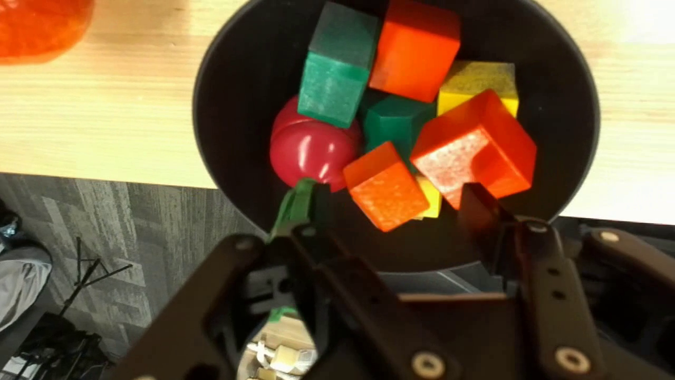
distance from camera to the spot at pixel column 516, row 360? 3.0 in
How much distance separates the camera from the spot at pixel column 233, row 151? 8.3 in
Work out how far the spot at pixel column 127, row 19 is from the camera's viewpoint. 8.8 in
